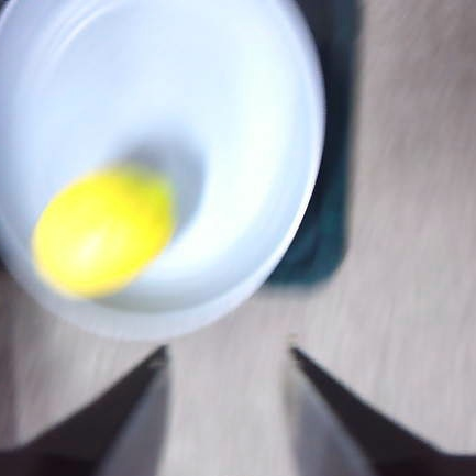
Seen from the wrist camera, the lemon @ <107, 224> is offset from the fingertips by 5.5 centimeters to the left.
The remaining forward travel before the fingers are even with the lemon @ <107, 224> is 11.0 centimeters.
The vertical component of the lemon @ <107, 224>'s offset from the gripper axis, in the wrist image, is 0.7 centimeters up.
